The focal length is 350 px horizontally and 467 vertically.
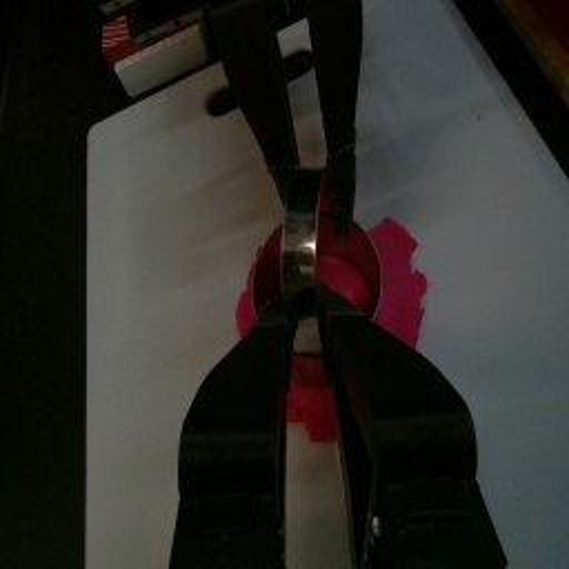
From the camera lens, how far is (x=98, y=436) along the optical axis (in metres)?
0.203

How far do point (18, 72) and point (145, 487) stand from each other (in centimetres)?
29.5

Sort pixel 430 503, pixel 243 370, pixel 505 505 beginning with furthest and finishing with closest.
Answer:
pixel 505 505
pixel 243 370
pixel 430 503

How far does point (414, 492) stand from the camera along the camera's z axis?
0.229ft

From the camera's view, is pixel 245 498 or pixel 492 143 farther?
pixel 492 143

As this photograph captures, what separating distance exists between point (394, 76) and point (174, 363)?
0.205 m

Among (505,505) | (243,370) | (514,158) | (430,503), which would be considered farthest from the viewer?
(514,158)

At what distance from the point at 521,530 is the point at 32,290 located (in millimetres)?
304

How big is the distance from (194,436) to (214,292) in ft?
0.493

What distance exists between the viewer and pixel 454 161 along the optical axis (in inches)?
8.36

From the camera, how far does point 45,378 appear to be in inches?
8.63

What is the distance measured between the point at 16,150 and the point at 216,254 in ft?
0.631

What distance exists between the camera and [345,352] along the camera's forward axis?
0.102m

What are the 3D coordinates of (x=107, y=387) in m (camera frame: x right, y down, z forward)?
(-0.108, 0.047, 0.212)

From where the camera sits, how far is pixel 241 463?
0.230 ft

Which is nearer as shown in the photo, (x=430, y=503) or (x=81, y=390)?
(x=430, y=503)

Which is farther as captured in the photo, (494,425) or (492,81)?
(492,81)

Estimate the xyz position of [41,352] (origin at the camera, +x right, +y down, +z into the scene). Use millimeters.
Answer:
(-158, 33, 225)

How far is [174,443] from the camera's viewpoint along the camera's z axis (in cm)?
19.5

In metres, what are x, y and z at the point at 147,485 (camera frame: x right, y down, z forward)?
(-0.075, 0.083, 0.190)

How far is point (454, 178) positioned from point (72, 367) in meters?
0.254

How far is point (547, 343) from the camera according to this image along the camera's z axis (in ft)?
0.573

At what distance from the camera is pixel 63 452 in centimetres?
20.3
